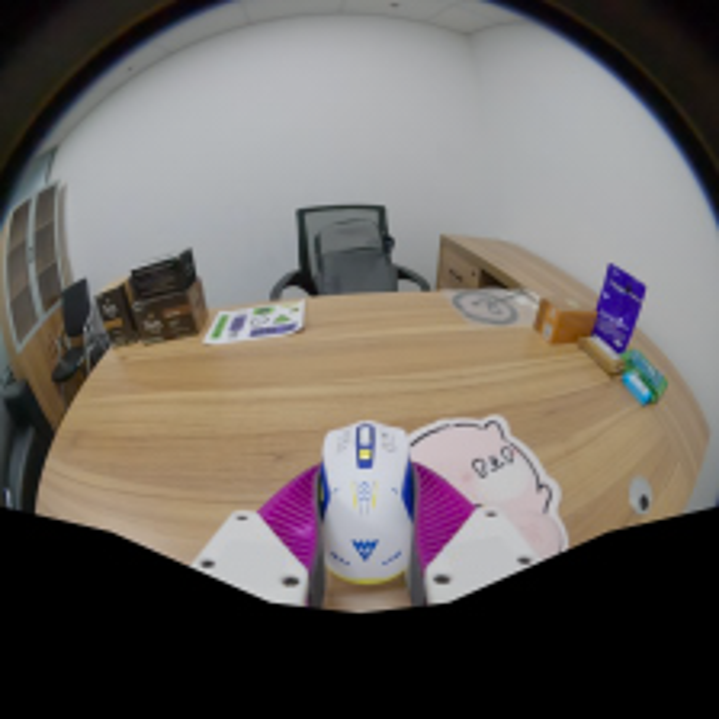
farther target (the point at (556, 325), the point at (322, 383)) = the point at (556, 325)
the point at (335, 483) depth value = 12.3 cm
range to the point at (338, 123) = 119.6 cm
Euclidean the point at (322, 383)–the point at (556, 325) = 45.9 cm
